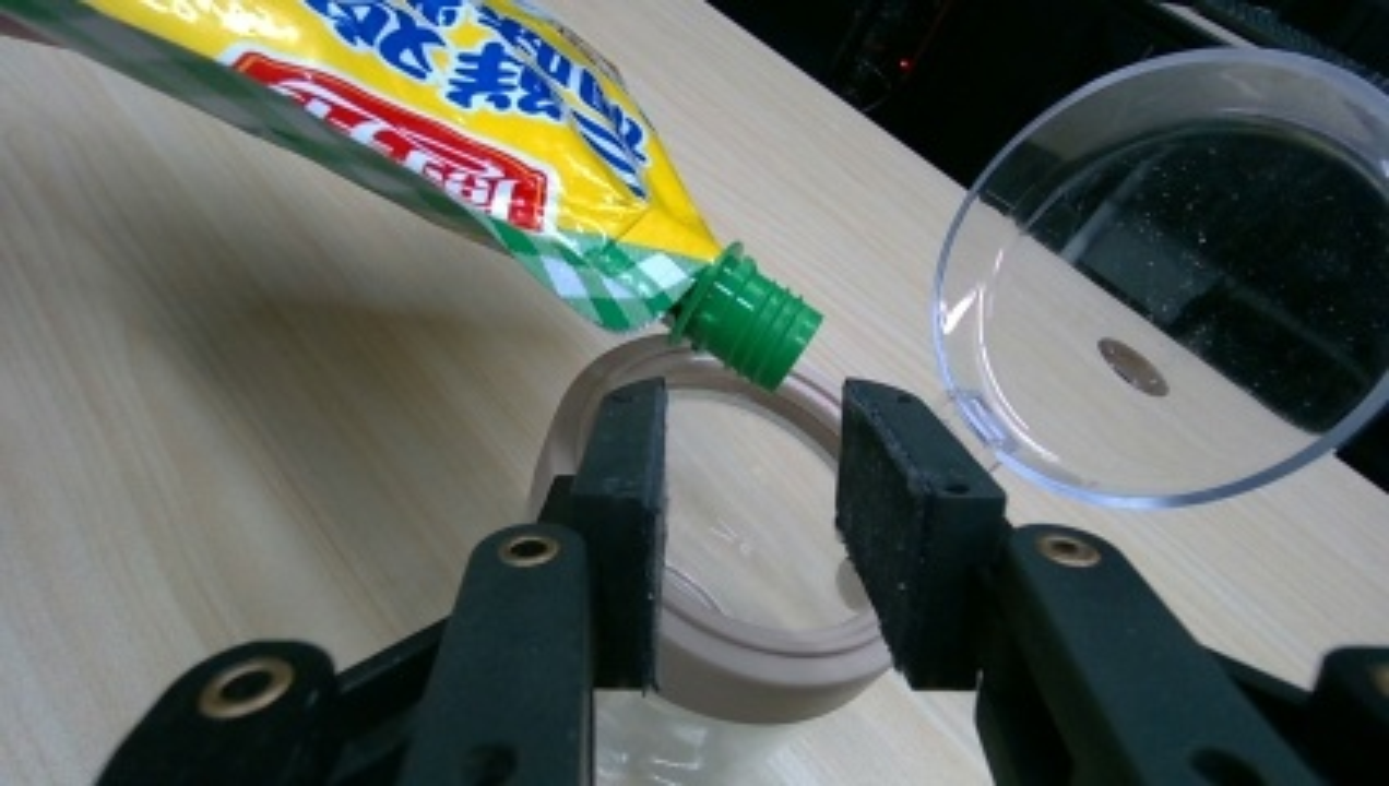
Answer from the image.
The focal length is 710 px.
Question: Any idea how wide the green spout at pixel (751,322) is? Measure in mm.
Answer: 20 millimeters.

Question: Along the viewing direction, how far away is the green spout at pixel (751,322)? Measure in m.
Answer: 0.113 meters.

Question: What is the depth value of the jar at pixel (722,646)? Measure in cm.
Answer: 10.9 centimeters.

